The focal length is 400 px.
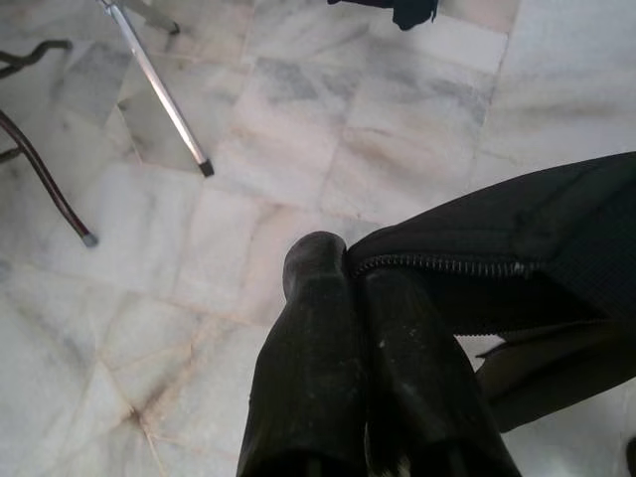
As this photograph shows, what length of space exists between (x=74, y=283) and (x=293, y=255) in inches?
35.91

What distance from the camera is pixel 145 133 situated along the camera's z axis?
916 mm

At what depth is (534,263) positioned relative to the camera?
7.9 cm

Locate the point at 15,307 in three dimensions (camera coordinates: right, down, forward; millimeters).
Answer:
(-648, 141, 856)

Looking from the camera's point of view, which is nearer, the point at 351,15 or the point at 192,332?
the point at 192,332

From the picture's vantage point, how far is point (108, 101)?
3.171 ft

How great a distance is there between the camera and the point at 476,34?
859 millimetres

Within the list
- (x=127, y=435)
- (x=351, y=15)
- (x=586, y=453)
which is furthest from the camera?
(x=351, y=15)

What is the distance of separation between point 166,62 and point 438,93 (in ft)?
2.15

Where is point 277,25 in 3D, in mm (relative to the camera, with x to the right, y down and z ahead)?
(-94, -521, 957)

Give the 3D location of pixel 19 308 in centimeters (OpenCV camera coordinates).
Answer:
(-63.7, 14.3, 85.3)

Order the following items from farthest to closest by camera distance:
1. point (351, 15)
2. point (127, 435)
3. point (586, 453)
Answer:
point (351, 15) → point (127, 435) → point (586, 453)

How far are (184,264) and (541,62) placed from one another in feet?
2.77

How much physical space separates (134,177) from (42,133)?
1.006 ft

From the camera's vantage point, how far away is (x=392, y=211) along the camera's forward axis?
0.78 m

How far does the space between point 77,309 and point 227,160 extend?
441 millimetres

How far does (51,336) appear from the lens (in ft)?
2.71

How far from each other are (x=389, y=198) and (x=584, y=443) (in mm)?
503

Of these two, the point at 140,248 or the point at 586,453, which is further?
the point at 140,248

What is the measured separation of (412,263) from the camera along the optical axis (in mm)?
81

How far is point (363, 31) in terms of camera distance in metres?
0.91

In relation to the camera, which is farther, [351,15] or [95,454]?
[351,15]

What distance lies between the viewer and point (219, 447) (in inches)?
27.76
